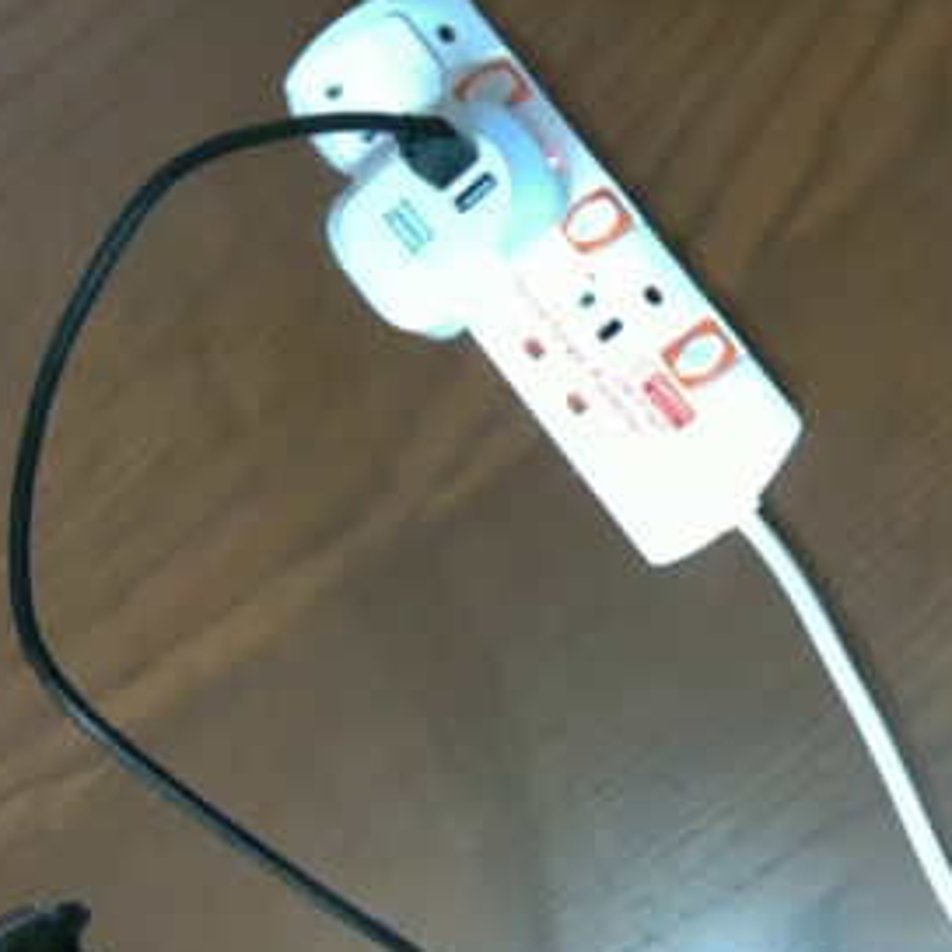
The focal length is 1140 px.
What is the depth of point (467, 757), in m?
0.394
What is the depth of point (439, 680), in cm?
39.4
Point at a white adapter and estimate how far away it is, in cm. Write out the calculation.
Pixel: (519, 253)
Opposite edges: (326, 33), (723, 531)
Size in the image = sqrt((723 - 326)^2 + (531 - 33)^2) = 637 px
Physical size ≈ 20.3 cm
Depth = focal length * physical size / size in the image = 1140 * 20.3 / 637 = 36.3 cm
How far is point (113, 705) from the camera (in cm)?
41.3
